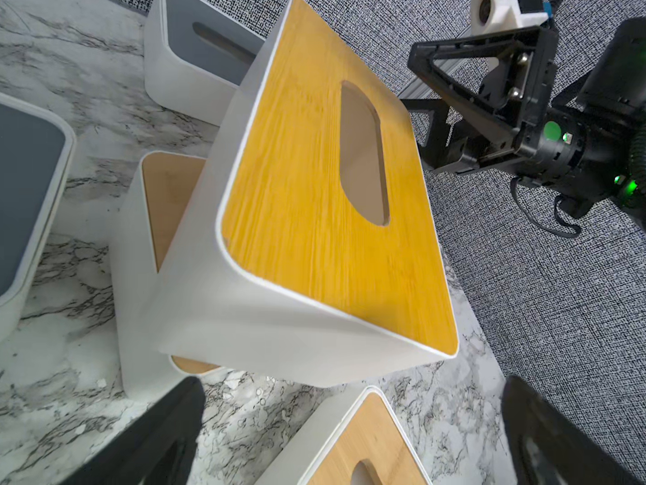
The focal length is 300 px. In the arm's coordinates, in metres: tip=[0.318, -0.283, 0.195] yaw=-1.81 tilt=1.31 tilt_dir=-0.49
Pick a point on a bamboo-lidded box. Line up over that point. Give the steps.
Bamboo-lidded box: pixel (167, 196)
Where the gripper would land: (149, 452)
Error right in the image ≈ -0.064 m (measured in the arm's xy plane; from this camera angle, the point appears right of the landing spot)
Error up in the image ≈ 0.101 m
Image right, in the arm's axes = (cos(yaw), sin(yaw)) = (cos(-1.81), sin(-1.81)) = (-0.237, -0.972)
Image up, in the arm's axes = (-sin(yaw), cos(yaw)) = (0.972, -0.237)
Move = error right * image right + error up * image up = -0.064 * (-0.237, -0.972) + 0.101 * (0.972, -0.237) = (0.113, 0.038) m
Target = tip + move = (0.318, -0.283) + (0.113, 0.038) = (0.431, -0.245) m
Distance to move = sqrt(0.113^2 + 0.038^2) = 0.119 m
Lined up before moving (within 0.02 m)? 0.119 >= 0.02, so no
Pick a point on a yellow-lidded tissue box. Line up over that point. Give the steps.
Yellow-lidded tissue box: pixel (325, 206)
Where the gripper would land: (149, 452)
Error right in the image ≈ -0.014 m (measured in the arm's xy plane; from this camera angle, the point appears right of the landing spot)
Error up in the image ≈ 0.066 m
Image right, in the arm's axes = (cos(yaw), sin(yaw)) = (cos(-1.81), sin(-1.81)) = (-0.237, -0.972)
Image up, in the arm's axes = (-sin(yaw), cos(yaw)) = (0.972, -0.237)
Move = error right * image right + error up * image up = -0.014 * (-0.237, -0.972) + 0.066 * (0.972, -0.237) = (0.067, -0.002) m
Target = tip + move = (0.318, -0.283) + (0.067, -0.002) = (0.385, -0.285) m
Distance to move = sqrt(0.067^2 + (-0.002)^2) = 0.067 m
Lined up before moving (within 0.02 m)? 0.067 >= 0.02, so no
